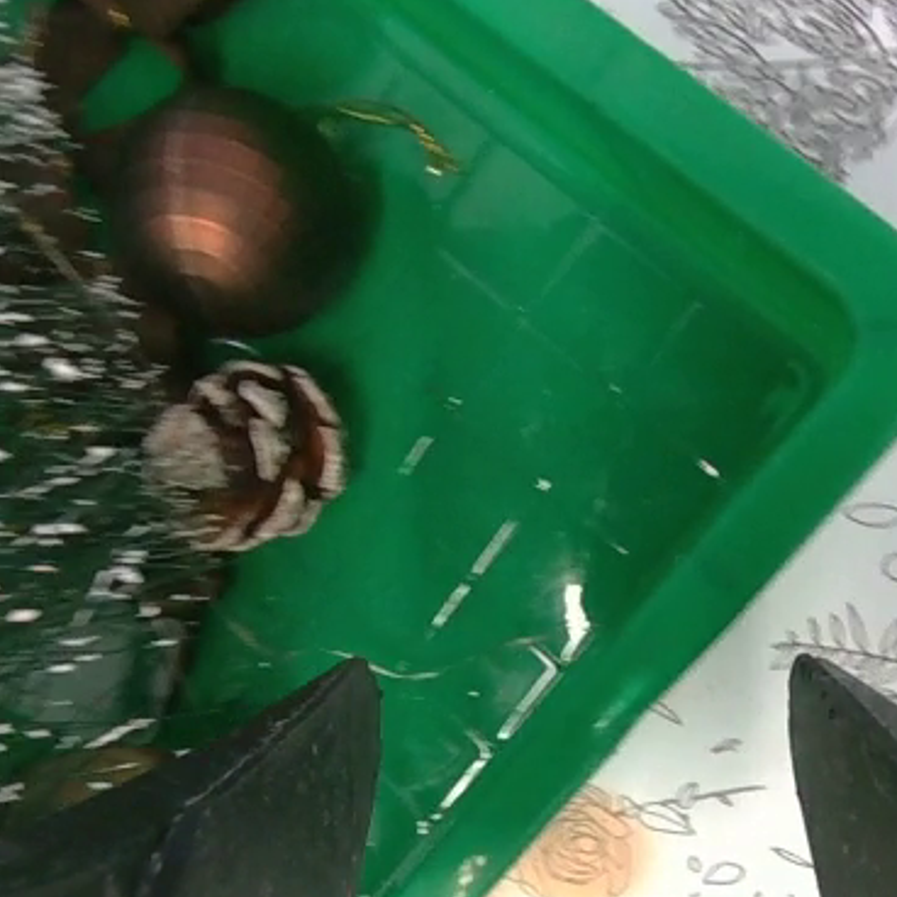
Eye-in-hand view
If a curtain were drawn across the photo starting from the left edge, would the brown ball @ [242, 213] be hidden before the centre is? yes
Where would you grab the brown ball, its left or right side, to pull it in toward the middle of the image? right
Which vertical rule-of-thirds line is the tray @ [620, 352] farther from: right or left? left
